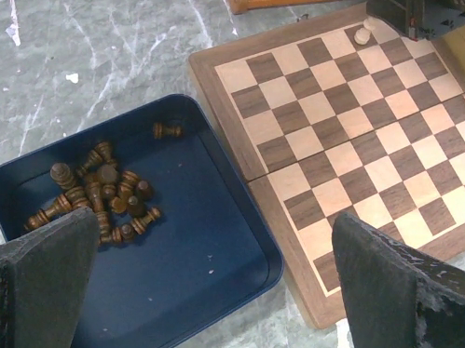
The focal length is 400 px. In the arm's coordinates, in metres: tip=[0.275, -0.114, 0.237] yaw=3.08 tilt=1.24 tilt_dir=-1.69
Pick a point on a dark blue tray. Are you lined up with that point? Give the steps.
Dark blue tray: at (171, 281)
Spot straight below the gripper: (181, 274)
Gap right in the picture ~ -0.009 m
Gap up in the picture ~ -0.007 m
Picture right, in the arm's axes = (cos(yaw), sin(yaw)) = (cos(3.08), sin(3.08)) = (-0.998, 0.062)
Picture up, in the arm's axes = (-sin(yaw), cos(yaw)) = (-0.062, -0.998)
Move = gap right * picture right + gap up * picture up = -0.009 * (-0.998, 0.062) + (-0.007) * (-0.062, -0.998) = (0.009, 0.006) m
New position = tip + move = (0.275, -0.114) + (0.009, 0.006) = (0.284, -0.108) m
Length of the move = sqrt(0.009**2 + 0.006**2) = 0.011 m
Lined up (within 0.02 m)? 0.011 < 0.02, so yes
